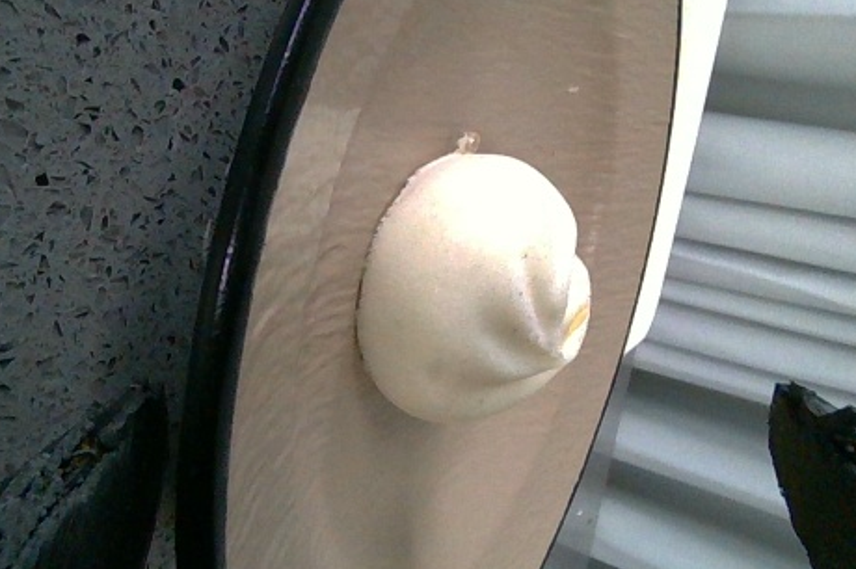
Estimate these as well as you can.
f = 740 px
Is the target, the tan plate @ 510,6, left or right of where the fingers are?
(A) right
(B) left
(A) right
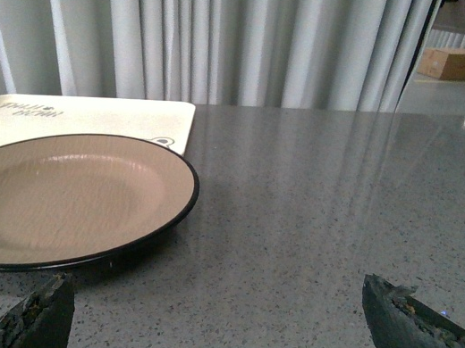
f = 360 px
Is the target, the tan plate @ 63,200, left or right of where the fingers are?
(A) right
(B) left
(B) left
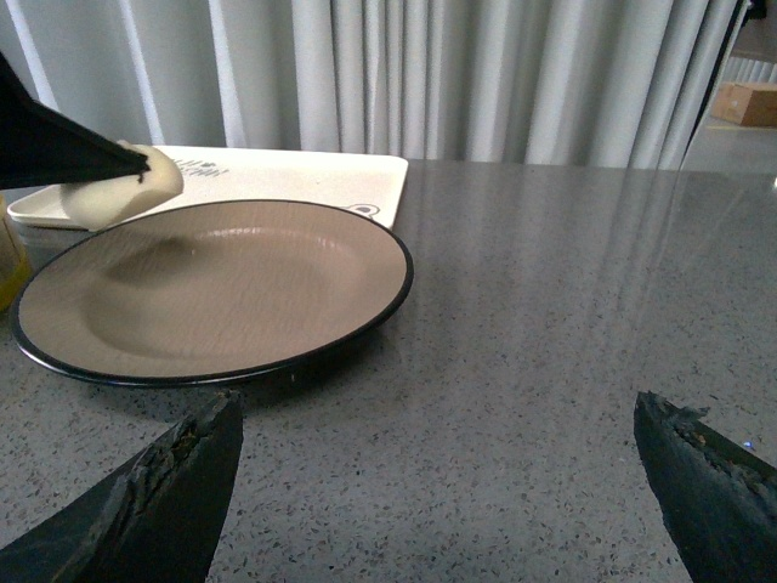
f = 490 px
Is the target, the tan plate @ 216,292, left or right of where the fingers are?
(A) left
(B) right
(A) left
